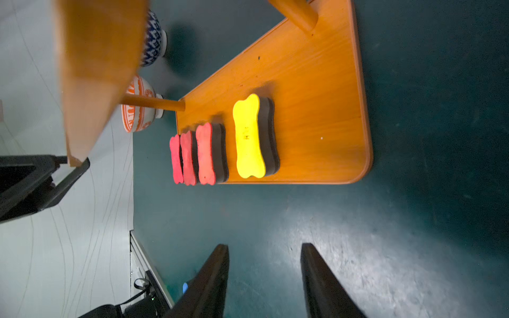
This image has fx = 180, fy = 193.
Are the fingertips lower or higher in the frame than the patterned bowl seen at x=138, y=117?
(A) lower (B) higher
(A)
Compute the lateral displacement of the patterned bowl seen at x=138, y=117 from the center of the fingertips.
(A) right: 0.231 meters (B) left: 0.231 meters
(B)
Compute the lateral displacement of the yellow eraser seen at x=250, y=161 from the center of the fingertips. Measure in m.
left: 0.013 meters
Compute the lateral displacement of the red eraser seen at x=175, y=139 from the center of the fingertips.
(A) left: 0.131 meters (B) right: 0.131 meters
(A)
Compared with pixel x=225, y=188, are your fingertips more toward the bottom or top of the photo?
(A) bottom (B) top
(A)
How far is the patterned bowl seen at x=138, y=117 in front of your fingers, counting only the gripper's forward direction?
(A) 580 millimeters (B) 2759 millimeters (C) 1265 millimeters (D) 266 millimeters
(D)
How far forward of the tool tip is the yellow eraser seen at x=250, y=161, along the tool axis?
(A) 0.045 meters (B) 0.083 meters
(B)
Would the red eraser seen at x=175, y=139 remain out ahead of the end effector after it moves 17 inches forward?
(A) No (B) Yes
(A)
